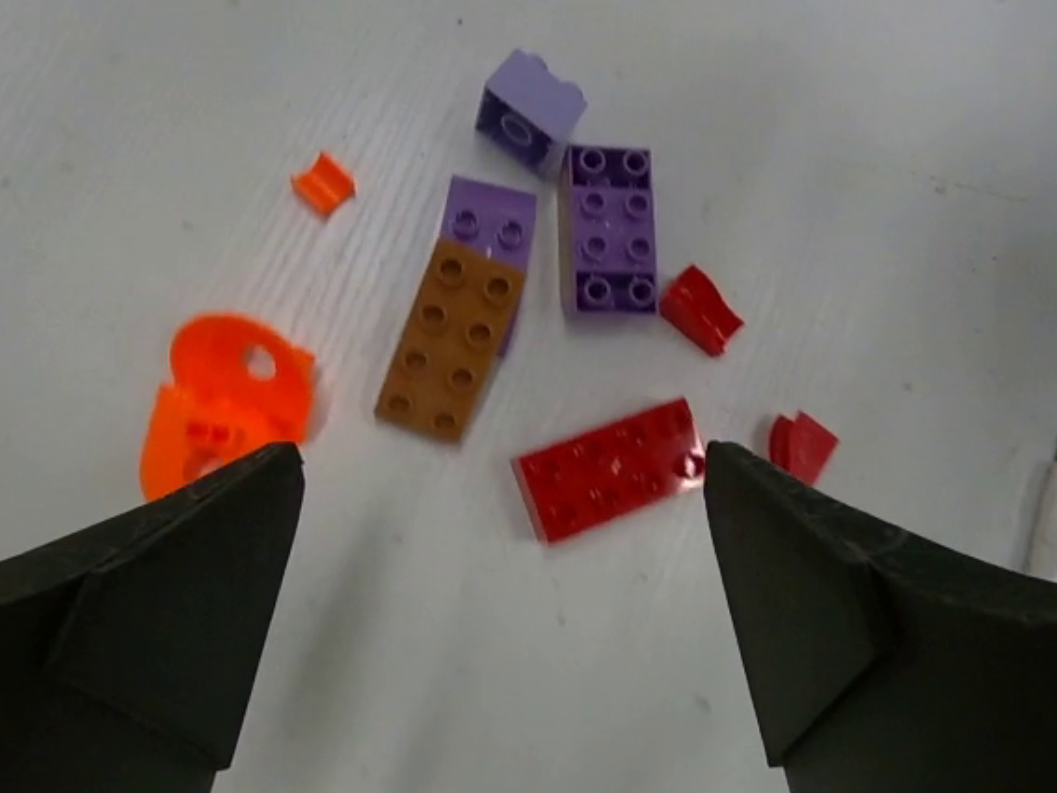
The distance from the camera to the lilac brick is 9.8 in.
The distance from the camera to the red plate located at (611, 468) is 9.8 in.
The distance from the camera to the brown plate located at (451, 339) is 9.4 in.
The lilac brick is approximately 1.3 in in width.
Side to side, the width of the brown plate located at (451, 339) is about 1.2 in.
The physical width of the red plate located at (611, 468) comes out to 1.2 in.
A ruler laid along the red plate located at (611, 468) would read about 2.5 in.
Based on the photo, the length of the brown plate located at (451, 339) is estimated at 2.4 in.
